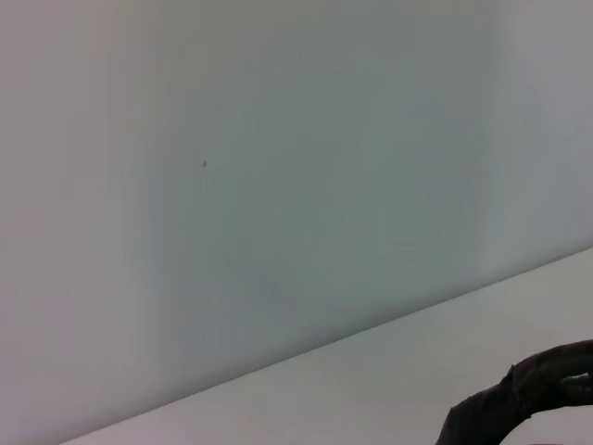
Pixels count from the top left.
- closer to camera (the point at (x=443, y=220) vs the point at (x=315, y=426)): the point at (x=315, y=426)
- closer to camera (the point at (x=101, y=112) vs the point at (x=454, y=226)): the point at (x=101, y=112)
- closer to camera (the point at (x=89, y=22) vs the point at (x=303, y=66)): the point at (x=89, y=22)
